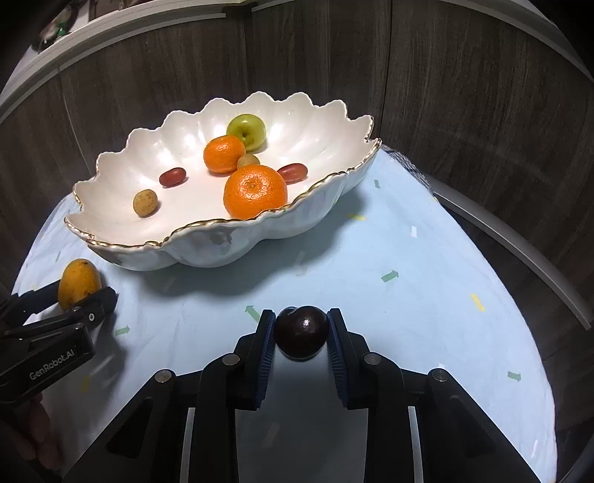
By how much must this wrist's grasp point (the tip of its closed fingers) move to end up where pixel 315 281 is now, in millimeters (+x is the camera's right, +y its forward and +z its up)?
(9, 15, 20)

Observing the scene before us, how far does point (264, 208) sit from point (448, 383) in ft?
0.455

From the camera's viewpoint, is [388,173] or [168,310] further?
[388,173]

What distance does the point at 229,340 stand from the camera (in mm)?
120

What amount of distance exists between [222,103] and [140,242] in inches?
8.85

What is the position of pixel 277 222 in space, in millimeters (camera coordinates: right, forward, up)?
(-11, 107, 15)

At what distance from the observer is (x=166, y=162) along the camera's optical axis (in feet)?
0.774

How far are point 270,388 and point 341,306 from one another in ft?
0.205

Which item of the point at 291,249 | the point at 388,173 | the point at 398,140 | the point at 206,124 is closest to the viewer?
the point at 291,249

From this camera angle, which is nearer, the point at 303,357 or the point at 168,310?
the point at 303,357

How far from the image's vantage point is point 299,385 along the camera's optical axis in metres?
0.104

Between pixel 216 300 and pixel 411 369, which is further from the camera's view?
pixel 216 300

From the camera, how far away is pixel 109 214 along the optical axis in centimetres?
15.2

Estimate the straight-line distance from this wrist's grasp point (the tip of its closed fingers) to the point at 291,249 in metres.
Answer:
0.053

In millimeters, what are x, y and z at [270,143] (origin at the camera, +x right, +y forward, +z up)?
(-36, 255, 137)

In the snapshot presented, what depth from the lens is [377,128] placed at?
335mm

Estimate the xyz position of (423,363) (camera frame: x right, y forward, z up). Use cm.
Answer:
(6.9, 10.4, -6.1)

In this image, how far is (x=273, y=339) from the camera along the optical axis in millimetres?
111

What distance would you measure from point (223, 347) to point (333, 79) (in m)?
0.437

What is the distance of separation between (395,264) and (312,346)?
0.275 feet

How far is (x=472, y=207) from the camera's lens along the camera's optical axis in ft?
0.951

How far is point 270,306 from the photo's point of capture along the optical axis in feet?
0.441

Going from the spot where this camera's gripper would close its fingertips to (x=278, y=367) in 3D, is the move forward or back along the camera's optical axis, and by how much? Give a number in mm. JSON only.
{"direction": "back", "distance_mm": 19}

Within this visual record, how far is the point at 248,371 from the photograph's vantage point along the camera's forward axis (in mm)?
74

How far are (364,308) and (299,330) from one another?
4.7cm

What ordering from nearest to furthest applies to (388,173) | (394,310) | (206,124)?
(394,310) < (388,173) < (206,124)

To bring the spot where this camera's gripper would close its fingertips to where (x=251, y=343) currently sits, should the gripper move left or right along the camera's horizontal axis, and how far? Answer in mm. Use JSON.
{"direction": "left", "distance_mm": 22}
